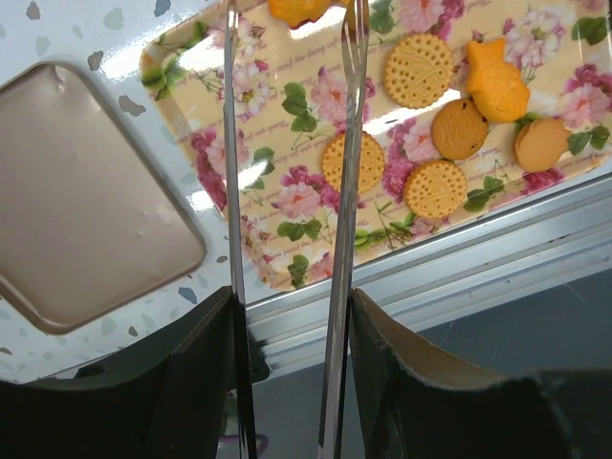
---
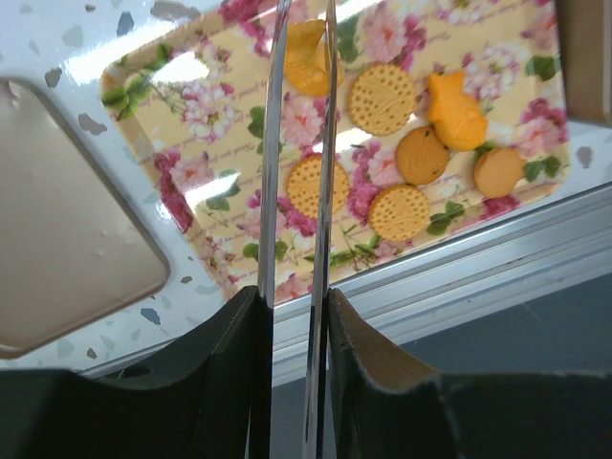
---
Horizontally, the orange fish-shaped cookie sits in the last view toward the right.
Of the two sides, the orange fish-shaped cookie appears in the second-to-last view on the right.
